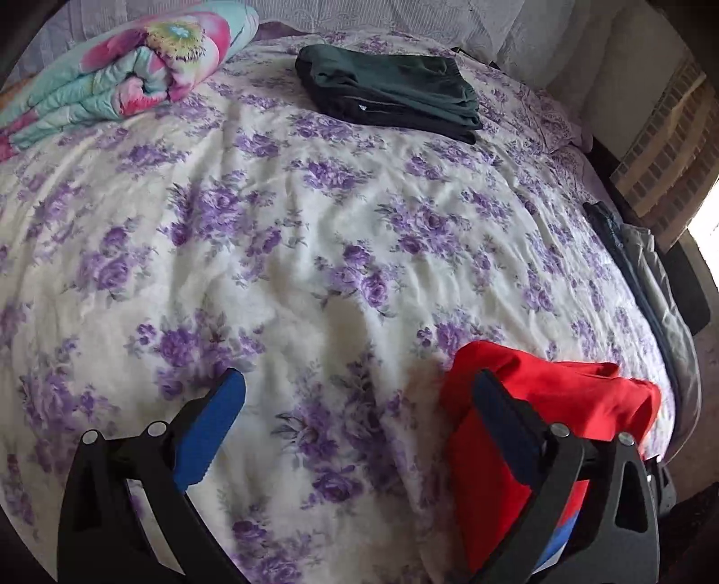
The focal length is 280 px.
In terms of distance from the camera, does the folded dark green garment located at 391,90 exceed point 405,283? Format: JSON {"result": true}
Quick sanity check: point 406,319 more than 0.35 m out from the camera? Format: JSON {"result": false}
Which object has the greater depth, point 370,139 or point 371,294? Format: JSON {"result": "point 370,139"}
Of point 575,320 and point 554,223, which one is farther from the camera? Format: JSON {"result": "point 554,223"}
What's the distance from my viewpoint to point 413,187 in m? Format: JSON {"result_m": 0.227}
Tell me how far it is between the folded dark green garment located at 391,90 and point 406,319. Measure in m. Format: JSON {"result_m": 0.291}
